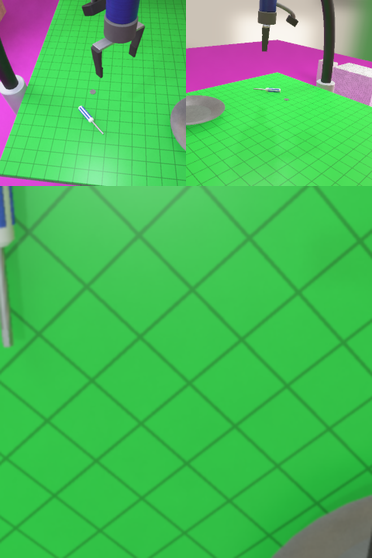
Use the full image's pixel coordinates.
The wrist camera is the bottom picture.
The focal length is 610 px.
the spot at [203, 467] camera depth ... 36.8 cm.
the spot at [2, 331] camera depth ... 31.7 cm.
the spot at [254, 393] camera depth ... 34.5 cm.
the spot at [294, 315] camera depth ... 32.4 cm.
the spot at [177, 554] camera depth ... 40.0 cm.
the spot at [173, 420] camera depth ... 35.4 cm.
